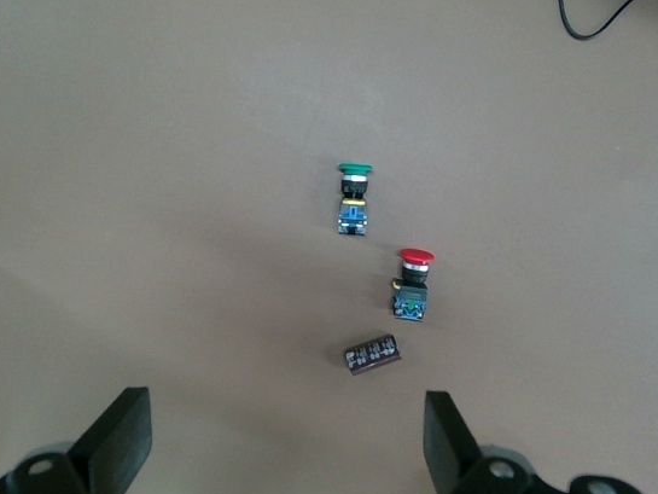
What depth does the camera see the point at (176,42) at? ~52.2 cm
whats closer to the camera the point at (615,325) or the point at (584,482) the point at (584,482)
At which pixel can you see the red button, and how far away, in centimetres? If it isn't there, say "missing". (413,282), 53.7 cm
